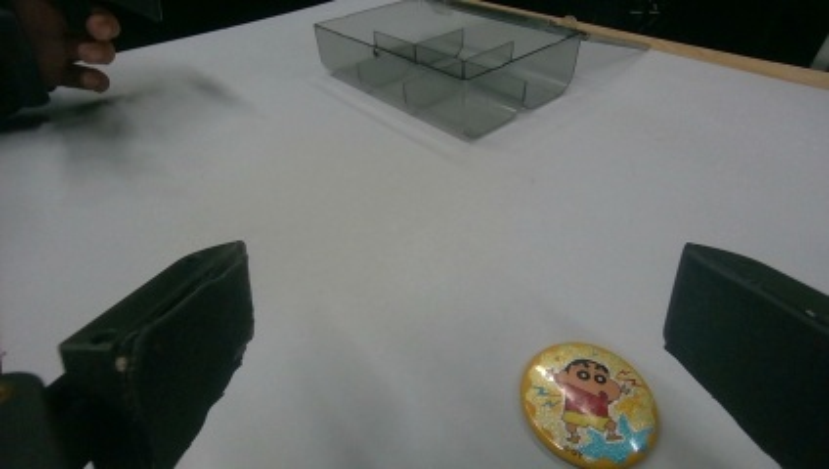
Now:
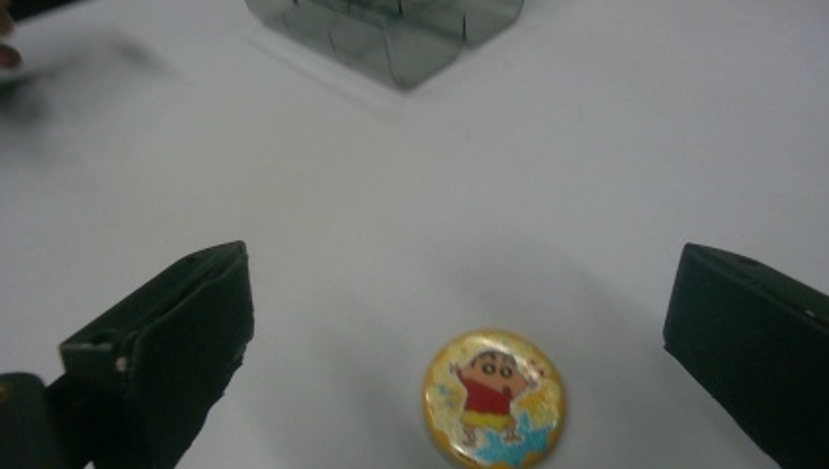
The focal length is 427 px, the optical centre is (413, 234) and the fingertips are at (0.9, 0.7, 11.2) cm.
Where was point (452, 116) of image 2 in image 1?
[517, 164]
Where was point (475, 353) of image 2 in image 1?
[569, 361]
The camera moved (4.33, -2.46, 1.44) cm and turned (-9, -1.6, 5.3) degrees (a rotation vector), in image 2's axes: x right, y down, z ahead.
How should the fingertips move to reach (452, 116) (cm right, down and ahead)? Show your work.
In image 1: (517, 164)
Lens distortion: small
Without the rotation = (517, 164) rotated by (9, 1.6, -5.3) degrees = (524, 81)
Disparity in x = 524 - 452 = 72 px
Pixels from centre = 524 - 413 = 111 px
Depth = (focal length * move right - pixels from centre * move ahead) / disparity = (427 * 4.33 - 111 * 1.44) / 72 = (1848.91 - 159.84) / 72 = 1689.07 / 72 = 23.5 cm
Right of the camera = (x - centre x) * depth / focal length = (452 - 413) * 23.5 / 427 = 2.1 cm
Down from the camera = (y - centre y) * depth / focal length = (116 - 234) * 23.5 / 427 = -6.5 cm
From the fingertips = (right, down, depth) - fingertips = (2.1, -6.5, 23.5) - (0.9, 0.7, 11.2) = (1.2, -7.2, 12.3) cm
Between the fingers? no
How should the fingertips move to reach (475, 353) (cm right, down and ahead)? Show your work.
In image 1: (569, 361)
Lens distortion: small
Without the rotation = (569, 361) rotated by (9, 1.6, -5.3) degrees = (585, 277)
Disparity in x = 585 - 475 = 110 px
Pixels from centre = 585 - 413 = 172 px
Depth = (focal length * move right - pixels from centre * move ahead) / disparity = (427 * 4.33 - 172 * 1.44) / 110 = (1848.91 - 247.68) / 110 = 1601.23 / 110 = 14.6 cm
Right of the camera = (x - centre x) * depth / focal length = (475 - 413) * 14.6 / 427 = 2.1 cm
Down from the camera = (y - centre y) * depth / focal length = (353 - 234) * 14.6 / 427 = 4.1 cm
From the fingertips = (right, down, depth) - fingertips = (2.1, 4.1, 14.6) - (0.9, 0.7, 11.2) = (1.2, 3.4, 3.4) cm
Between the fingers? no
